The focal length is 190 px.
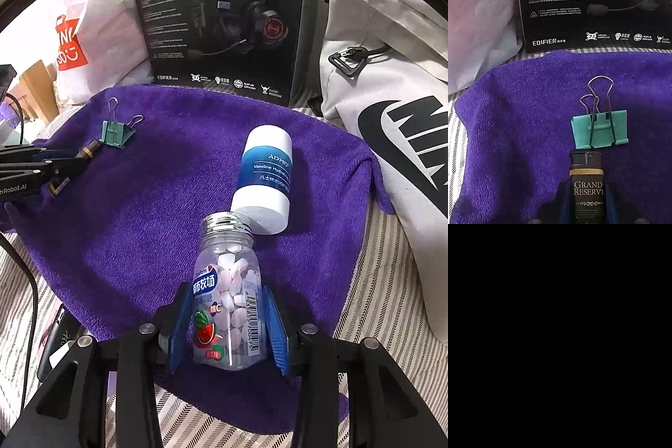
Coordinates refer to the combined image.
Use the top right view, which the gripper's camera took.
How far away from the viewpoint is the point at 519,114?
15.1 centimetres

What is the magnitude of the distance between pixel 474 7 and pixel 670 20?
227 millimetres

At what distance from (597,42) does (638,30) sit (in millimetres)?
55

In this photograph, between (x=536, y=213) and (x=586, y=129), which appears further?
(x=586, y=129)

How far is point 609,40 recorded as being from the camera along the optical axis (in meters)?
0.22

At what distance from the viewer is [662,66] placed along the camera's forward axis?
16.7 centimetres

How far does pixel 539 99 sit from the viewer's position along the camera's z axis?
0.520ft

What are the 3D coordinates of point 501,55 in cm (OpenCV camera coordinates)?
(-6.7, -6.4, 19.9)

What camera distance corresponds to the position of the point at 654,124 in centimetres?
14.9

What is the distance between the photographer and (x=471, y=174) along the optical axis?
0.10 meters

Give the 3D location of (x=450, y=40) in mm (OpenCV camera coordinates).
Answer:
(-94, -63, 132)

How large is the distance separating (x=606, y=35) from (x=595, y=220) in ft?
0.67

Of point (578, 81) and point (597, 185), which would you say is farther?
point (578, 81)

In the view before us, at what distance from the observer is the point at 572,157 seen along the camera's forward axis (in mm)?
126

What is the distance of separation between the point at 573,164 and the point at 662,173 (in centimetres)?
7.0

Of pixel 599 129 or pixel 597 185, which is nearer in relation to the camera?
pixel 597 185

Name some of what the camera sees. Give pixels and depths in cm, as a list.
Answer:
- dark lighter (589, 209): 10.3 cm
- green binder clip (600, 127): 13.4 cm

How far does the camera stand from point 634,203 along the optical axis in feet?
0.36
